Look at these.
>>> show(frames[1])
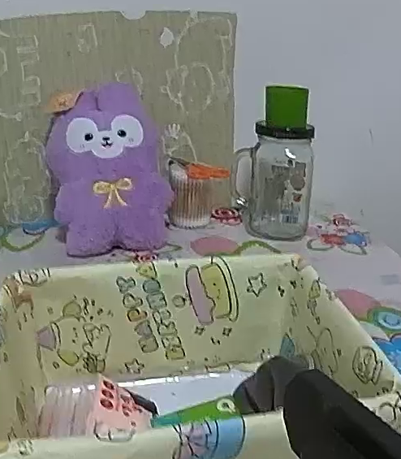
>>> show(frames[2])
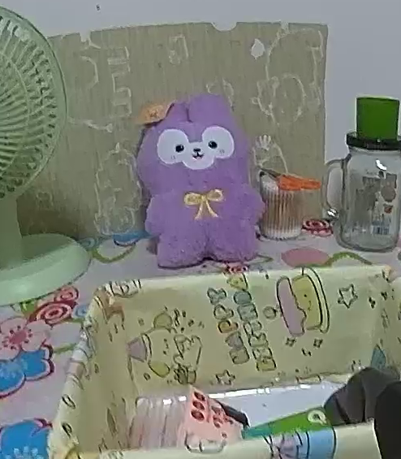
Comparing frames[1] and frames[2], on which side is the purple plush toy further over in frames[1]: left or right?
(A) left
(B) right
(A) left
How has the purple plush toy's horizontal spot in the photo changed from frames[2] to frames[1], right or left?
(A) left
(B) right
(A) left
